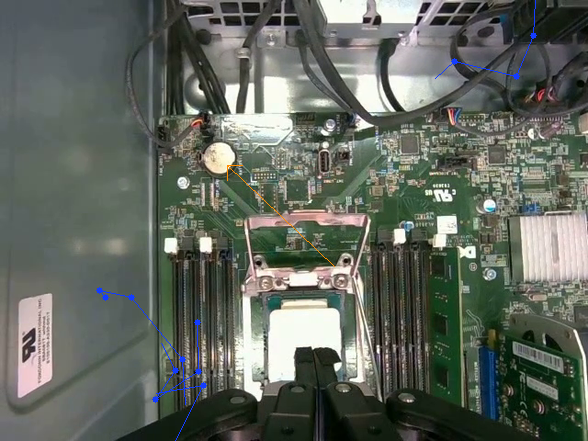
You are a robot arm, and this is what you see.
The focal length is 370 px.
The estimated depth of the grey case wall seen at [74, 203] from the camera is 14.2 cm.
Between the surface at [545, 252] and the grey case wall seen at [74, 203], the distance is 25.9 cm.
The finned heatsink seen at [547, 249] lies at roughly 22.6 cm from the camera.
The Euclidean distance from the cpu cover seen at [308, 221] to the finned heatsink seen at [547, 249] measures 15.1 cm.
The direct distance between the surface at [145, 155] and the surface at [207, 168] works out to 3.7 cm.
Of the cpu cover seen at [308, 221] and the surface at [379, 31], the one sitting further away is the cpu cover seen at [308, 221].
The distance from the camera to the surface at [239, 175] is 23.3 cm.
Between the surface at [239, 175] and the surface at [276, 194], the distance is 2.6 cm.
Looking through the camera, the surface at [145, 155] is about 21.8 cm away.
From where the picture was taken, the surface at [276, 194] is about 23.3 cm away.
